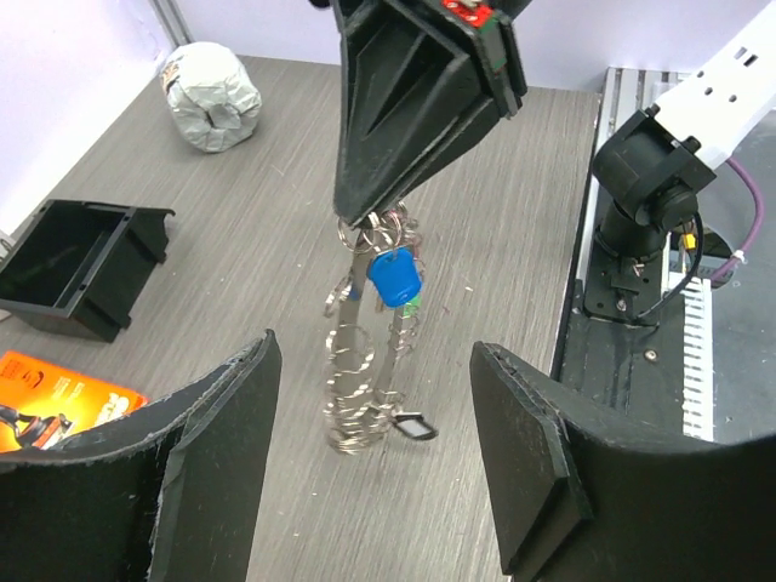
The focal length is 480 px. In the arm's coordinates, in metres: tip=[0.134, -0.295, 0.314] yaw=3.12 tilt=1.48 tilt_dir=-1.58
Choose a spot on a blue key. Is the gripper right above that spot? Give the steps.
Blue key: pixel (394, 275)
Going straight down, the gripper lands at: (427, 516)
Offset right in the image ~ 0.002 m
Offset up in the image ~ 0.057 m
Image right, in the arm's axes = (cos(yaw), sin(yaw)) = (cos(3.12), sin(3.12)) = (-1.000, 0.022)
Image up, in the arm's axes = (-sin(yaw), cos(yaw)) = (-0.022, -1.000)
Move = offset right * image right + offset up * image up = 0.002 * (-1.000, 0.022) + 0.057 * (-0.022, -1.000) = (-0.003, -0.057) m
New position = tip + move = (0.134, -0.295) + (-0.003, -0.057) = (0.131, -0.352) m
Length of the move = sqrt((-0.003)**2 + (-0.057)**2) = 0.057 m
Lined up (within 0.02 m)? 0.057 >= 0.02, so no
